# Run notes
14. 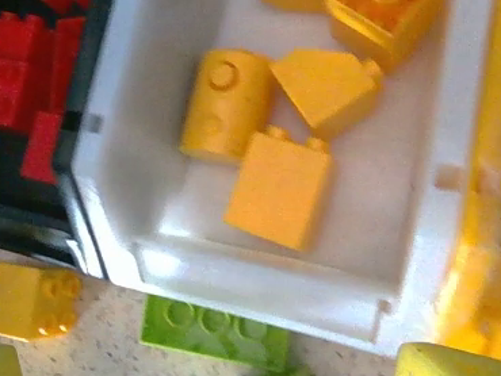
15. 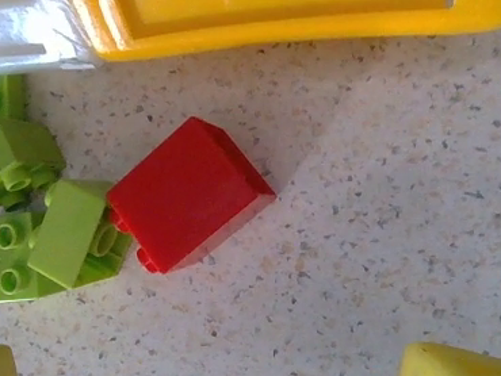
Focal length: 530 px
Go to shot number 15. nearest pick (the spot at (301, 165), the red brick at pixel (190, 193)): red brick at pixel (190, 193)
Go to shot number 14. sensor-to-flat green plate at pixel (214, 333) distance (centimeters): 22.3
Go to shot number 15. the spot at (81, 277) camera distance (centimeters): 17.3
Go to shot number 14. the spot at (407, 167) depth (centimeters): 22.5
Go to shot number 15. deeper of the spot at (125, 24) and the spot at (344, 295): spot at (344, 295)
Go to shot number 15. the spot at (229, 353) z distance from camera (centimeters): 18.6
